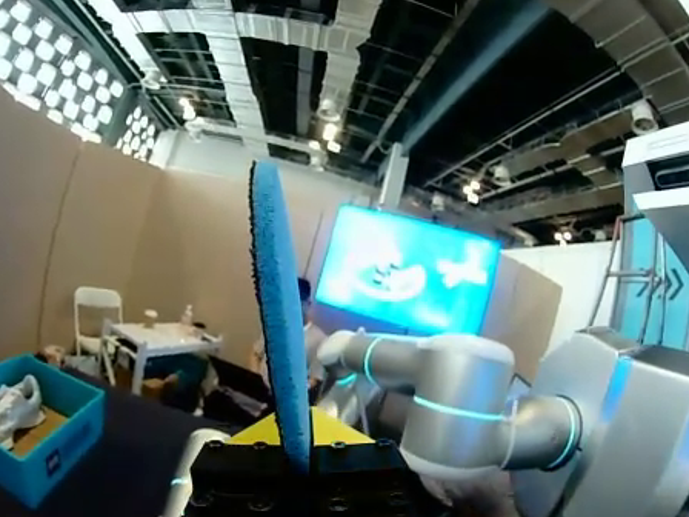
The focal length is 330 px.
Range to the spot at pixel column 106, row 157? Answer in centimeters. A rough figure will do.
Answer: 196
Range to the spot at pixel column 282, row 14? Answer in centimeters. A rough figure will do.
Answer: 330
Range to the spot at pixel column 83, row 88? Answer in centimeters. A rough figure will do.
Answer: 399
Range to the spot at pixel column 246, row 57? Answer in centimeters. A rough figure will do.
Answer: 441
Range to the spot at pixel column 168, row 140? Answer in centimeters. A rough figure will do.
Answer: 717
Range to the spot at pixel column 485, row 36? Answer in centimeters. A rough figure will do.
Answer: 306
